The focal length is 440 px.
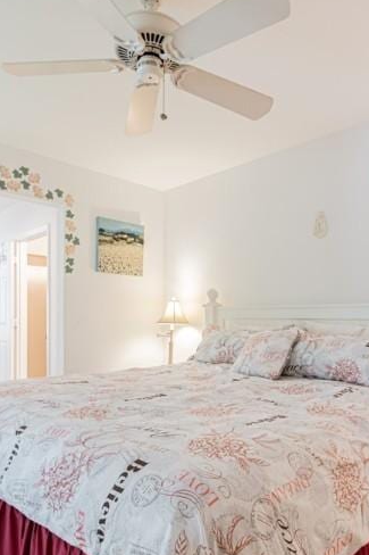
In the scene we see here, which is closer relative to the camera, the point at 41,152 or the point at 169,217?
the point at 41,152

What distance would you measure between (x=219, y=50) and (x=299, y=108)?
0.85 m

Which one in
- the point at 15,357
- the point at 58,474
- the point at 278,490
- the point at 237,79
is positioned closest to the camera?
the point at 278,490

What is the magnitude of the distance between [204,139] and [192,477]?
2.83 meters

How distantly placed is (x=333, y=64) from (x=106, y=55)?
4.04 feet

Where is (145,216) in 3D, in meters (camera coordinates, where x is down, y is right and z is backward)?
(-0.64, -0.40, -4.68)

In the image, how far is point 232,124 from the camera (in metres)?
3.18

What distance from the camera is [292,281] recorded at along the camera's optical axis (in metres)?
3.51

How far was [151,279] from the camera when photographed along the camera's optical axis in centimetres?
472

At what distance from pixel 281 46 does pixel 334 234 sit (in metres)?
1.48

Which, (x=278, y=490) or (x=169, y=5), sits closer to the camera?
(x=278, y=490)

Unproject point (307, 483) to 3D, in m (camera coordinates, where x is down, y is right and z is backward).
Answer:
(0.59, 0.35, -1.24)

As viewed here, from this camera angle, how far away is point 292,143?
3.50 m

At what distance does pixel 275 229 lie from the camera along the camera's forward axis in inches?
145

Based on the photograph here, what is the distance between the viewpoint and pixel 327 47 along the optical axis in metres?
2.20

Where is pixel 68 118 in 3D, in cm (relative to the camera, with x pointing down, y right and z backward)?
(-111, -80, -314)

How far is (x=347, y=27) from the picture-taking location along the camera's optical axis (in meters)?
2.05

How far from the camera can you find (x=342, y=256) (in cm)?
318

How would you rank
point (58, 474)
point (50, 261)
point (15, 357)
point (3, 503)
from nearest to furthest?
point (58, 474) < point (3, 503) < point (50, 261) < point (15, 357)

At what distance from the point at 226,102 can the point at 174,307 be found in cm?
261

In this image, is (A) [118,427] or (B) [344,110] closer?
(A) [118,427]

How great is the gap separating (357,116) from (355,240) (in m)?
0.86

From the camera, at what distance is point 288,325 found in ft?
10.2
